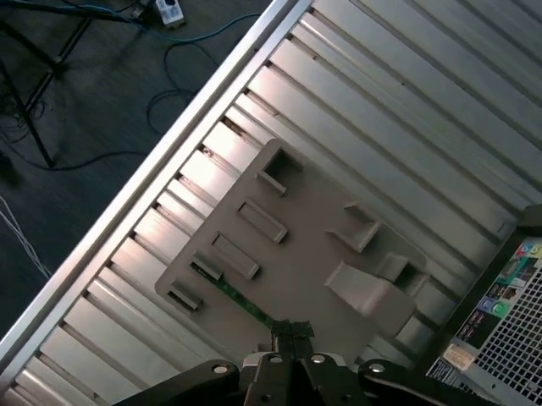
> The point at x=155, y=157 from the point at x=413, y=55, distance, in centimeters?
30.9 cm
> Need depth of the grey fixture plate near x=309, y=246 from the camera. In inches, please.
14.0 in
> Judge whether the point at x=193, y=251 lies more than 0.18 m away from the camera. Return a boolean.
True
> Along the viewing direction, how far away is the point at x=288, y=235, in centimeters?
35.6 cm
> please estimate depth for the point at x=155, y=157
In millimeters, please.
361 mm
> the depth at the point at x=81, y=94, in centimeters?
118.6 cm
